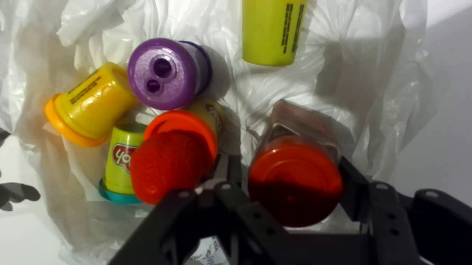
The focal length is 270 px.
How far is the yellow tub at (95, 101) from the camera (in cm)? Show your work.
True size ~ 4.1 cm
Edges: (79, 84), (110, 132)
Size in the image = sqrt((110 - 79)**2 + (132 - 84)**2) = 57 px
Depth = focal length * true size / size in the image = 270 * 4.1 / 57 = 19.4 cm
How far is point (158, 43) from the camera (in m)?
0.16
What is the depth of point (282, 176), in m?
0.12
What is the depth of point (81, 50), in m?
0.21
